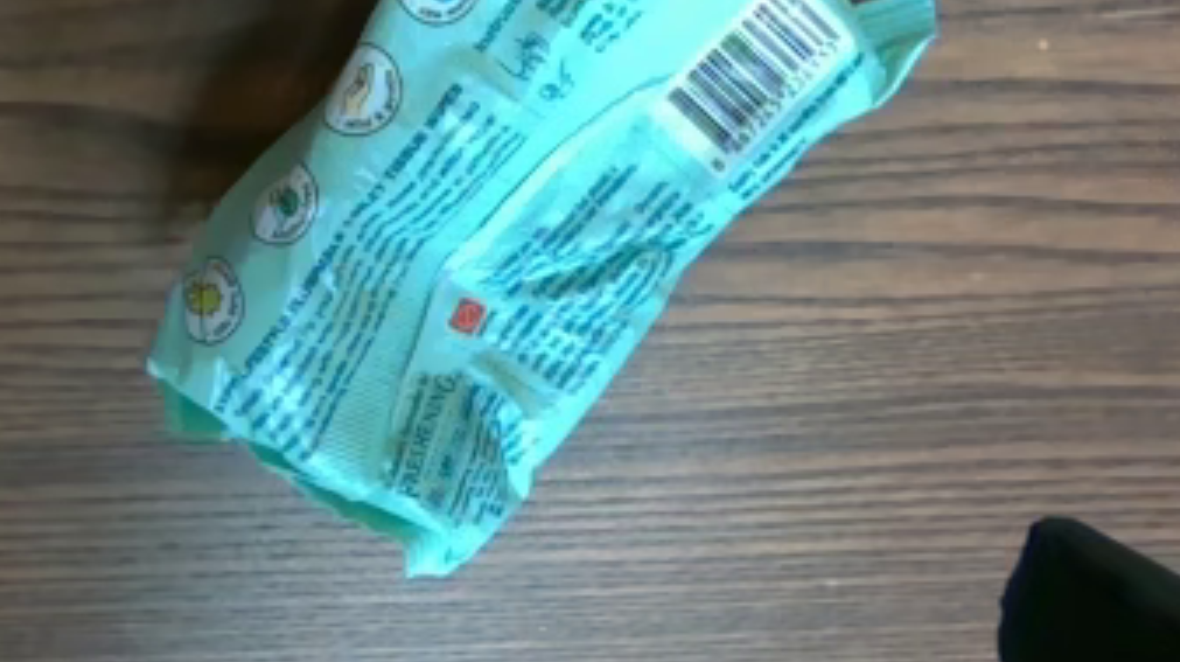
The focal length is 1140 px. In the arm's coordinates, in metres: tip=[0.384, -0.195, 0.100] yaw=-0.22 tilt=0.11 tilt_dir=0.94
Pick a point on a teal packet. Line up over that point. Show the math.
Teal packet: pixel (621, 47)
Where the gripper would land: (419, 225)
Gap right in the image ~ 0.029 m
Gap up in the image ~ 0.025 m
Image right, in the arm's axes = (cos(yaw), sin(yaw)) = (cos(-0.22), sin(-0.22)) = (0.976, -0.218)
Image up, in the arm's axes = (-sin(yaw), cos(yaw)) = (0.218, 0.976)
Move = gap right * image right + gap up * image up = 0.029 * (0.976, -0.218) + 0.025 * (0.218, 0.976) = (0.034, 0.018) m
Target = tip + move = (0.384, -0.195) + (0.034, 0.018) = (0.418, -0.177) m
Distance to move = sqrt(0.034**2 + 0.018**2) = 0.038 m
Lined up to begin with (within 0.02 m)? 0.038 >= 0.02, so no
